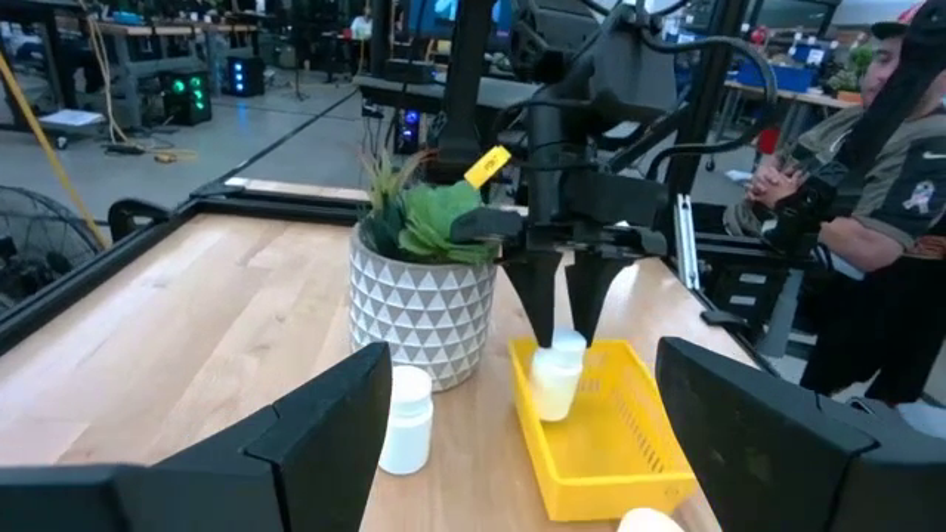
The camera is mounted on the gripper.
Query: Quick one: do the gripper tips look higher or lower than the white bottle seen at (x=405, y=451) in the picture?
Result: higher
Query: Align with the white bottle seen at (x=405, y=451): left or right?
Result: left
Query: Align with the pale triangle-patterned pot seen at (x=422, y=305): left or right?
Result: left
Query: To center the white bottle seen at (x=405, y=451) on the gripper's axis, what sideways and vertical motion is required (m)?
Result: left by 0.061 and down by 0.180
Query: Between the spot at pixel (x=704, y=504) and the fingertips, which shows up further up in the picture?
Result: the fingertips
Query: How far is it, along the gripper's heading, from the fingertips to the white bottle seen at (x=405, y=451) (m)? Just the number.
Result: 0.177
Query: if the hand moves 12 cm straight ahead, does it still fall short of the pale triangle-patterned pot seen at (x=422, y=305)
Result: yes
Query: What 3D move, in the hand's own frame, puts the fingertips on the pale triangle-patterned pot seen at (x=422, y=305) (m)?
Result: left by 0.055, down by 0.101 and forward by 0.253
